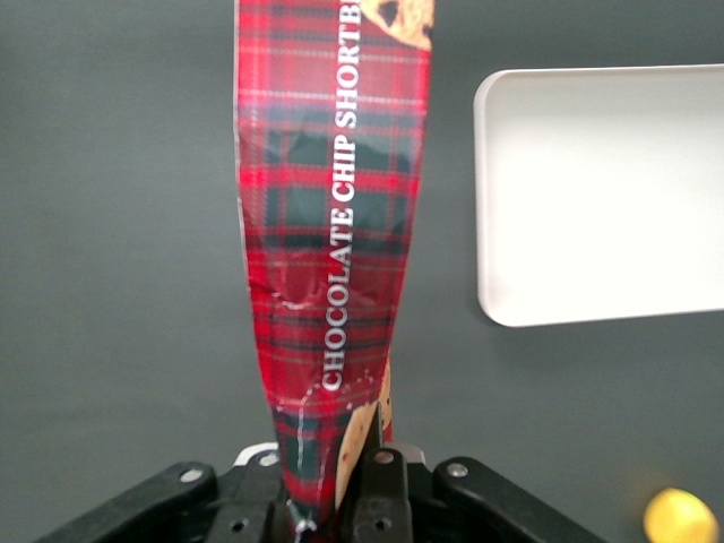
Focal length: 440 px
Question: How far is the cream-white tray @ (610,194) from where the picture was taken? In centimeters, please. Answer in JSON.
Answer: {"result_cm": 43.9}

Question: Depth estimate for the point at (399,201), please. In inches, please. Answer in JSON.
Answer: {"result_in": 3.1}

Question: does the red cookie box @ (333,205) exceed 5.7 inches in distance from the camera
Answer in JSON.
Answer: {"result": false}

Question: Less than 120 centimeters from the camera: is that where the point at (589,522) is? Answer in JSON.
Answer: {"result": true}

